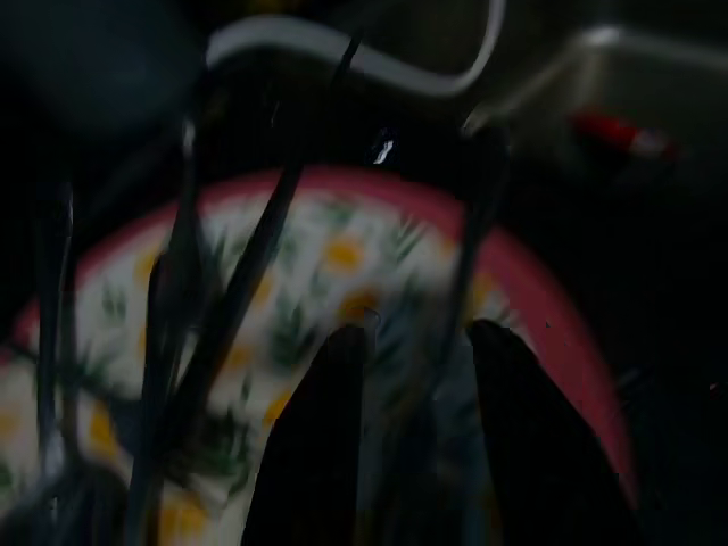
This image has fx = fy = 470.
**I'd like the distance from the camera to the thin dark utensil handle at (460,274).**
14.5 centimetres

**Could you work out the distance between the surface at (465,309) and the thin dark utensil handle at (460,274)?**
1.2 centimetres

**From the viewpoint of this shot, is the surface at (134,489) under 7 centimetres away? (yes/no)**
no

